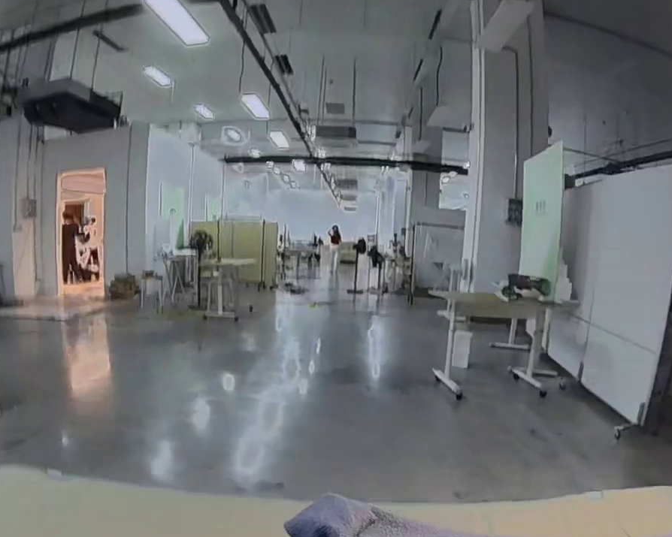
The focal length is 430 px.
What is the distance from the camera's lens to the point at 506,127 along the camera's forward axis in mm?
5560

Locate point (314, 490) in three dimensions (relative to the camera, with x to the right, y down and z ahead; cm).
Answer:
(-9.3, 95.0, 166.5)

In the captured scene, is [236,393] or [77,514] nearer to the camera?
[77,514]

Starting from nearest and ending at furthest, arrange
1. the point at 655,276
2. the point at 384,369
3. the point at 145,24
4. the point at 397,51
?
1. the point at 655,276
2. the point at 384,369
3. the point at 145,24
4. the point at 397,51

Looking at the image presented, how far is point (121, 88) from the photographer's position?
20.782ft

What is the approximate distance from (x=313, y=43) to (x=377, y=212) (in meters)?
3.152

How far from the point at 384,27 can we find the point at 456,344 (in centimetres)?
544.2

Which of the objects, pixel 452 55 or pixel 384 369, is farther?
pixel 452 55

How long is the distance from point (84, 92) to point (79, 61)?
0.820 meters

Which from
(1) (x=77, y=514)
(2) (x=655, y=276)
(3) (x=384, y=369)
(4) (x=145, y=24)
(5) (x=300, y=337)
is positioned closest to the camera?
(1) (x=77, y=514)

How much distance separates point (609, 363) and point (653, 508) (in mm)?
2365

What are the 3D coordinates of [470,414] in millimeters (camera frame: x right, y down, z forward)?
(894, 930, 2598)

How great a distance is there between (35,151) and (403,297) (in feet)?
22.070

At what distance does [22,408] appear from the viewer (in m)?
2.255

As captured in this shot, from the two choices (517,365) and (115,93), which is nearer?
(517,365)

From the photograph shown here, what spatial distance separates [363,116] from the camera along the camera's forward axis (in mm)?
7683

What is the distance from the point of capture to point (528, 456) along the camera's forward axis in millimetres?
1998

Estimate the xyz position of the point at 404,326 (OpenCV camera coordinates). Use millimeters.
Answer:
(858, 708, 5260)

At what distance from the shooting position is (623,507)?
2.632 ft

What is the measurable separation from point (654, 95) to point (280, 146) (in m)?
6.675

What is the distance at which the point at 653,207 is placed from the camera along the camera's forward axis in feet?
7.809

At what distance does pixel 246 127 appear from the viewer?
720.6 cm

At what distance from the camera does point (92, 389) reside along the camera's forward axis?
271.4 centimetres
